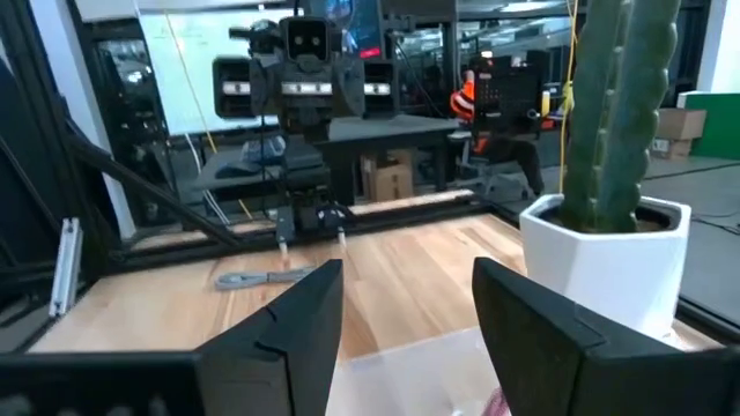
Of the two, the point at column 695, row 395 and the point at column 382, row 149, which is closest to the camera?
point at column 695, row 395
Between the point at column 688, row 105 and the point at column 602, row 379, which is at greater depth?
point at column 688, row 105
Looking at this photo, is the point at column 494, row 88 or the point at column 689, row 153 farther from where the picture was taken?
point at column 689, row 153
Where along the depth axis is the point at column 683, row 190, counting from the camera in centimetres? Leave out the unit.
349
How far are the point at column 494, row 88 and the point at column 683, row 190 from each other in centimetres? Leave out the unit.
250
